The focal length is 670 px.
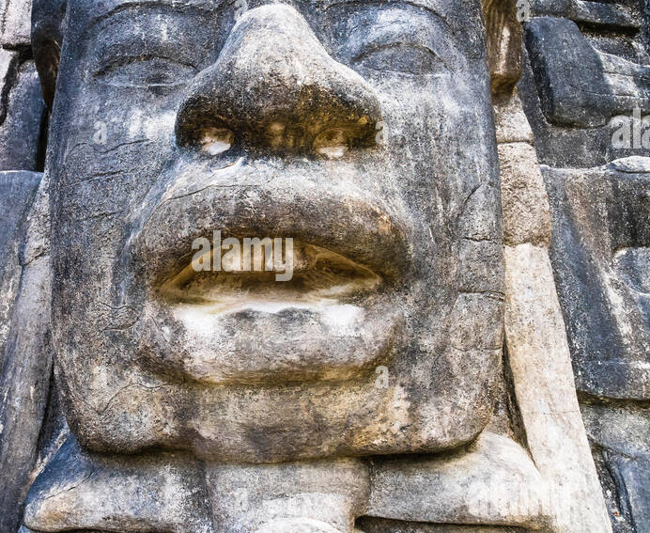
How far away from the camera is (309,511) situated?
1598 millimetres

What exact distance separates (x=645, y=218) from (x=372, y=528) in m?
1.86

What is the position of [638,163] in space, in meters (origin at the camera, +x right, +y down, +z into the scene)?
(1.31, -0.43, 3.05)

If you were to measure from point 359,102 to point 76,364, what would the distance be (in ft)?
3.28

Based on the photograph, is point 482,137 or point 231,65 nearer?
point 231,65

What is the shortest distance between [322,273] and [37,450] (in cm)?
110

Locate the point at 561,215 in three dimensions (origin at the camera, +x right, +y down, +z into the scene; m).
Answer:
(0.95, -0.20, 2.89)

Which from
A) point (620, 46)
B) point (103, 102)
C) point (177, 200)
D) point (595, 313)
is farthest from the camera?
point (620, 46)

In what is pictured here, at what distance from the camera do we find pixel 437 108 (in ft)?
6.48

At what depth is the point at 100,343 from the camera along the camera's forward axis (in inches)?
66.2

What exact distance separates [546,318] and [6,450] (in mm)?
1812

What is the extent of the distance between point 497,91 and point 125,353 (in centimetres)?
182

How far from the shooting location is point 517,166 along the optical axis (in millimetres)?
2554

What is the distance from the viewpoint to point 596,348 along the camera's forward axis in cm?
259

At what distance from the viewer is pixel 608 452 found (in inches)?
97.0

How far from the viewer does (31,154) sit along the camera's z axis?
3.09 metres

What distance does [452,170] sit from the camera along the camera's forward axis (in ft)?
6.38

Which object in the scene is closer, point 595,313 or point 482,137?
point 482,137

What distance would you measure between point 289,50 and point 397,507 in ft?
3.93

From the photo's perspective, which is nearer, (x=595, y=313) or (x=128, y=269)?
(x=128, y=269)

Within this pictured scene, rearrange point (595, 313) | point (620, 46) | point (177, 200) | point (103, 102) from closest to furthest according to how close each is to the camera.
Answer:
1. point (177, 200)
2. point (103, 102)
3. point (595, 313)
4. point (620, 46)

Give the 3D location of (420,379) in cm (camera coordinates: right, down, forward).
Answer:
(24, 29, 176)

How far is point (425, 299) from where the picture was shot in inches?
70.6
